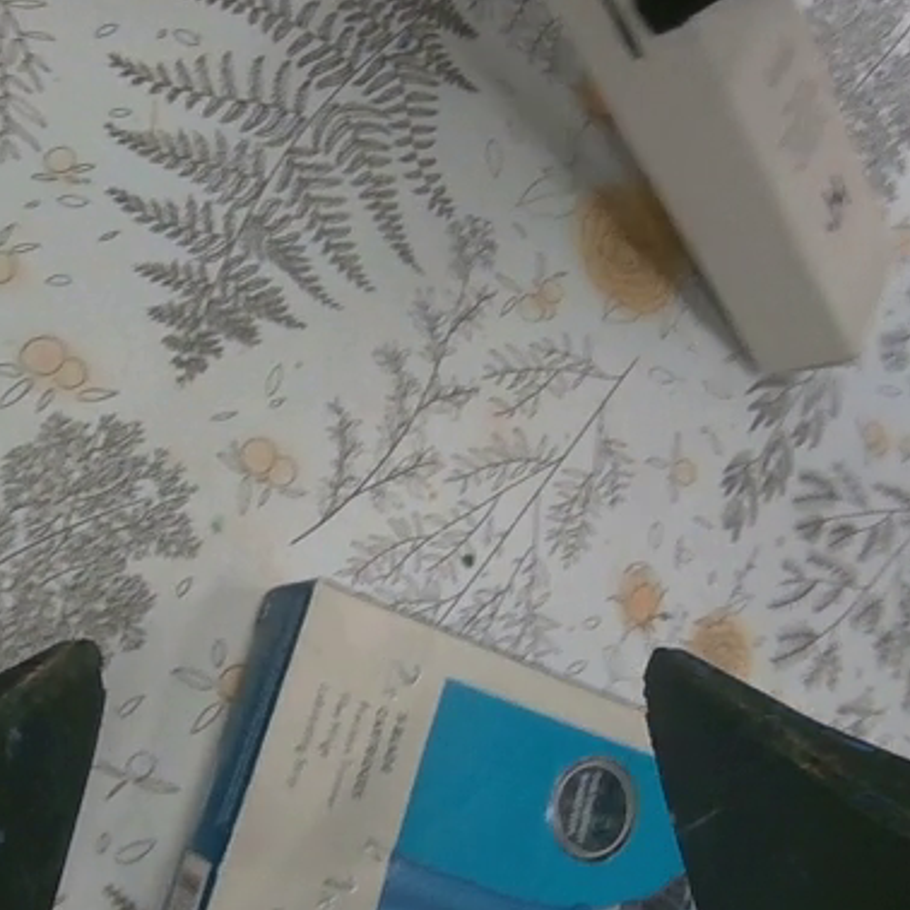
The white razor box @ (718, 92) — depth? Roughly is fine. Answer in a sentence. Its depth is about 256 mm.
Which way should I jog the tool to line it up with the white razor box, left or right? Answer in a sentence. That's right.
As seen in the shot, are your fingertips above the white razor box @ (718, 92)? No.
